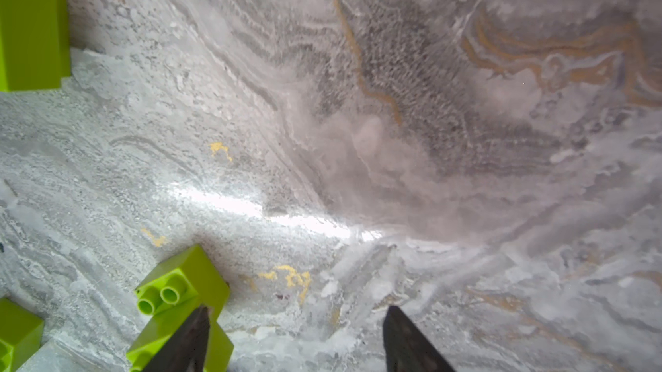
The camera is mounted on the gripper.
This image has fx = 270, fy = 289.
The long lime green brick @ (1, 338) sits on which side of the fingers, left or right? left
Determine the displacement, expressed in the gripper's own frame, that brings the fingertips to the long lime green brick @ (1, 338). 17.8 cm to the left / 7.1 cm down / 3.9 cm forward
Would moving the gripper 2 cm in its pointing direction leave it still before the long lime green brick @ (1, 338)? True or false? true
